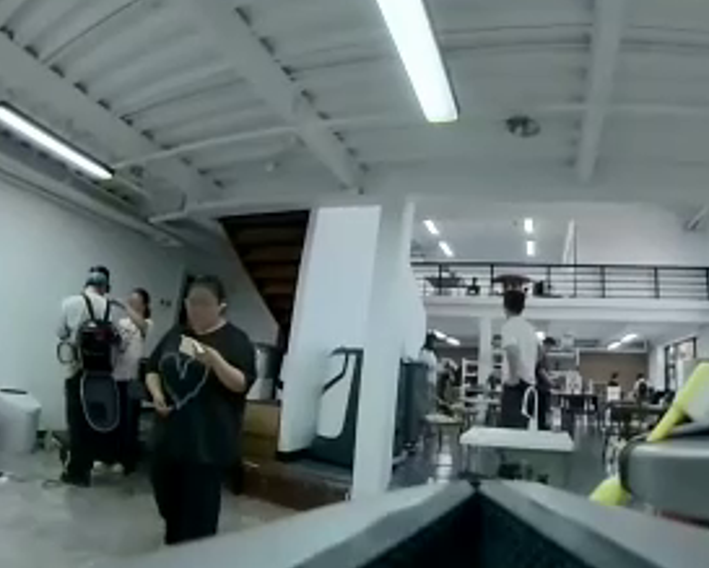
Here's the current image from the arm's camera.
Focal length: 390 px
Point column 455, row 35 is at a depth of 173.3 cm.
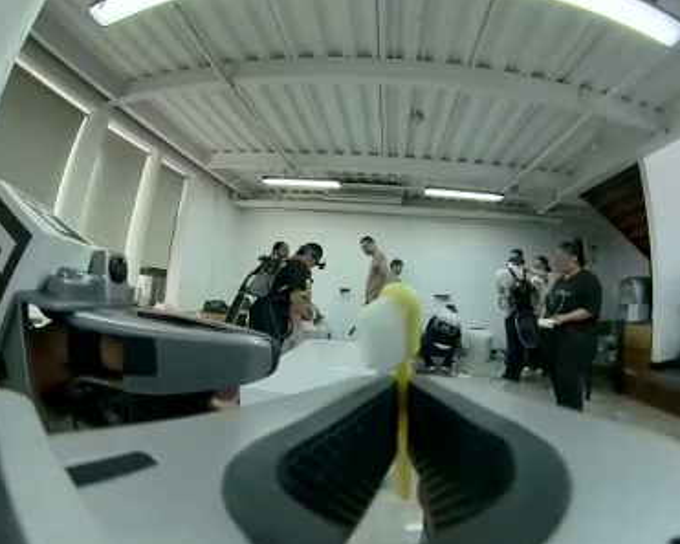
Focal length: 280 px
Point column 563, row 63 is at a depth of 120.4 cm.
